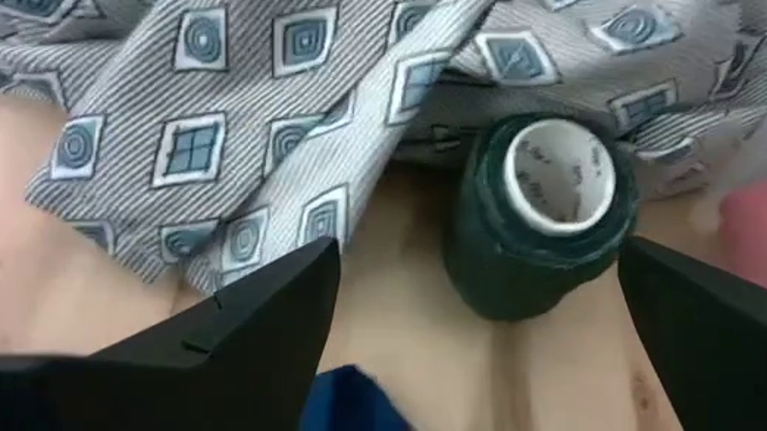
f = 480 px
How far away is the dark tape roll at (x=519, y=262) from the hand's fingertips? About 1.1 centimetres.
